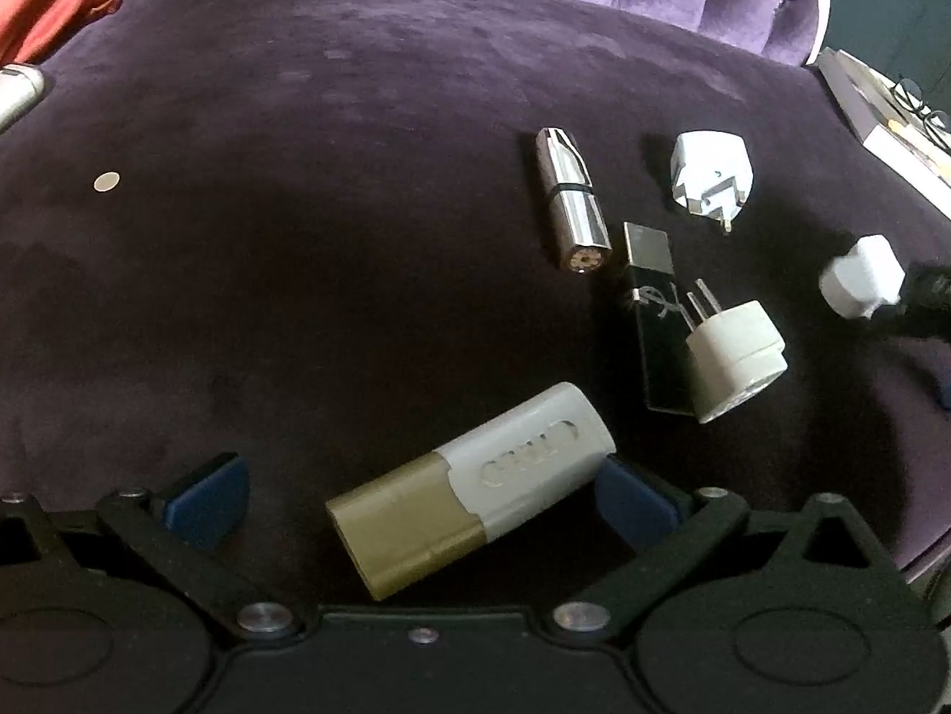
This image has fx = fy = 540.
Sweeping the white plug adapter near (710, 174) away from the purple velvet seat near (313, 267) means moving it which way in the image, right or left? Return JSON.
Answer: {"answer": "right"}
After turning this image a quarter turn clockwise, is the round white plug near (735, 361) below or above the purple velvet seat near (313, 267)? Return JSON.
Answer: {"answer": "below"}
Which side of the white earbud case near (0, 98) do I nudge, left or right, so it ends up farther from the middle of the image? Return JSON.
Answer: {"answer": "right"}
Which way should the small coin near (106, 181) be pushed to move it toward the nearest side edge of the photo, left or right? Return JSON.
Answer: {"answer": "left"}
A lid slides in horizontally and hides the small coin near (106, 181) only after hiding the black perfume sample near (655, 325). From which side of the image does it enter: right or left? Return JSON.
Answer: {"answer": "right"}
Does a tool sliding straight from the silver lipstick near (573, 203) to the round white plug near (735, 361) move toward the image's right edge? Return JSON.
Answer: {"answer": "yes"}
